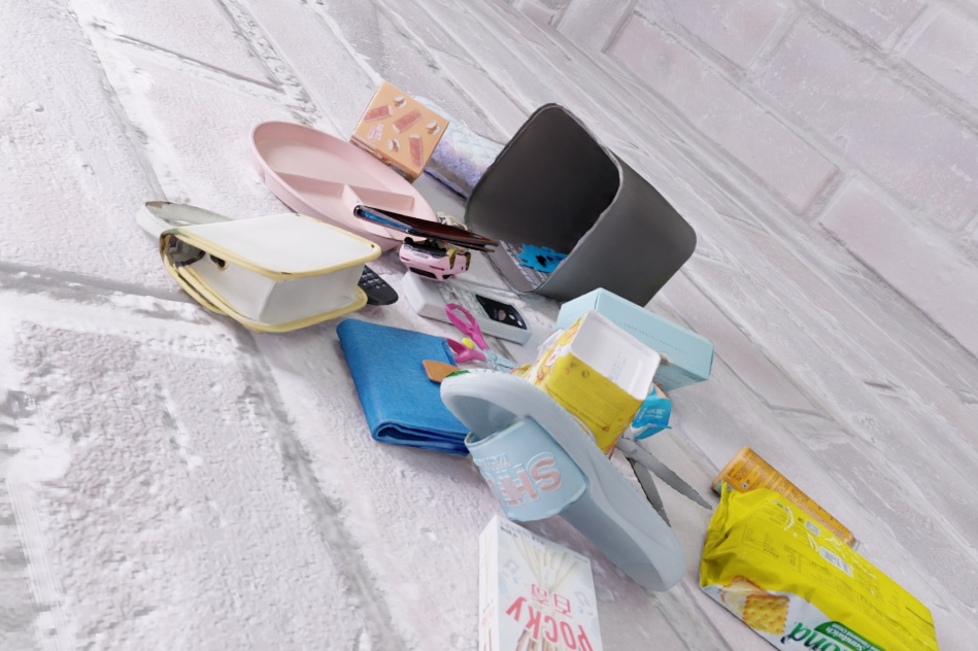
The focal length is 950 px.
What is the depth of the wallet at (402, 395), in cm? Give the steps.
Edges: (401, 328), (401, 445)
Real size parallel to the image plane: about 9.7 cm
Apparent size = 445 - 328 = 117 px
Distance from the camera = focal length * real size / apparent size = 950 * 9.7 / 117 = 78.8 cm
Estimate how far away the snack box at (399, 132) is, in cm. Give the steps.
Edges: (364, 111), (433, 152)
Real size parallel to the image plane: about 9.8 cm
Apparent size = sqrt((433 - 364)^2 + (152 - 111)^2) = 80 px
Distance from the camera = focal length * real size / apparent size = 950 * 9.8 / 80 = 116.4 cm
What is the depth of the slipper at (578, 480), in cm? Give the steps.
Edges: (466, 372), (657, 590)
Real size parallel to the image plane: about 21.9 cm
Apparent size = sqrt((657 - 466)^2 + (590 - 372)^2) = 290 px
Distance from the camera = focal length * real size / apparent size = 950 * 21.9 / 290 = 71.7 cm
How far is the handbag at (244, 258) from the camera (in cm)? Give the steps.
Edges: (140, 226), (379, 248)
Real size parallel to the image plane: about 20.1 cm
Apparent size = sqrt((379 - 140)^2 + (248 - 226)^2) = 240 px
Distance from the camera = focal length * real size / apparent size = 950 * 20.1 / 240 = 79.6 cm
